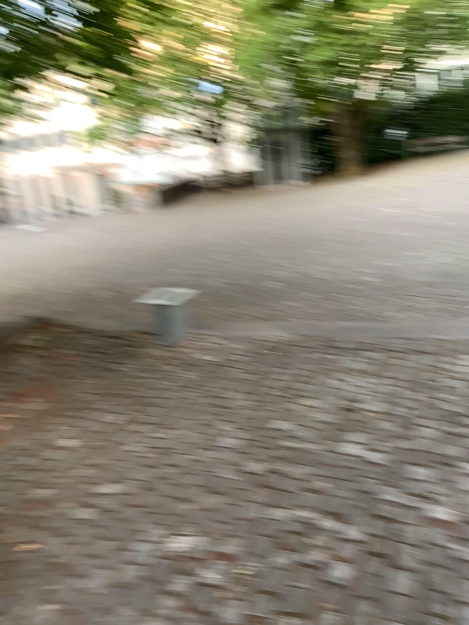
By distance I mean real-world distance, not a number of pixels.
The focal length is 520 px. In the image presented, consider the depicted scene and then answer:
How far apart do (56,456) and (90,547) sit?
0.82 m

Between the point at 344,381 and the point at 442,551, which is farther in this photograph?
the point at 344,381

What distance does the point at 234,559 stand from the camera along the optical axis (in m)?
1.93

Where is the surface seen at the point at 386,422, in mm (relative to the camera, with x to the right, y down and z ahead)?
(787, 585, 2721)

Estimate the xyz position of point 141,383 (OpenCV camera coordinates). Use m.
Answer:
(-0.65, 0.51, 3.62)

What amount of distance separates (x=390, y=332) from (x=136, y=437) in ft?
6.81

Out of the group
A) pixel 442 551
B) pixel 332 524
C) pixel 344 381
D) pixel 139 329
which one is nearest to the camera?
pixel 442 551

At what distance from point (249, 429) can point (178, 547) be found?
35.3 inches

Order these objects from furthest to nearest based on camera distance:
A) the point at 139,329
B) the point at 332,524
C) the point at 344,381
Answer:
the point at 139,329
the point at 344,381
the point at 332,524

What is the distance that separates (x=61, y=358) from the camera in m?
4.17

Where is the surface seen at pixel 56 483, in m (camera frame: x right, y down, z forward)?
(-0.88, 0.85, 2.56)

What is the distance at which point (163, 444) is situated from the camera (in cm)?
280

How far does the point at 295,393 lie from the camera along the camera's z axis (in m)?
3.19

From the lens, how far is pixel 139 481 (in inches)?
98.1

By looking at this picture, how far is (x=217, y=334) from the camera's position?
4387 mm

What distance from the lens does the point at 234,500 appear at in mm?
2258

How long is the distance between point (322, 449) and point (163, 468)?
79cm

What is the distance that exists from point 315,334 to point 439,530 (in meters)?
2.25

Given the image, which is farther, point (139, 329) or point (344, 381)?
point (139, 329)

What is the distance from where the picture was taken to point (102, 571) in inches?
77.2

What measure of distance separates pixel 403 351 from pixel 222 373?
1.25 m

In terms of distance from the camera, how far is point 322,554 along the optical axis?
74.8 inches

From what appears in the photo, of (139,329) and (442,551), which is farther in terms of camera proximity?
(139,329)
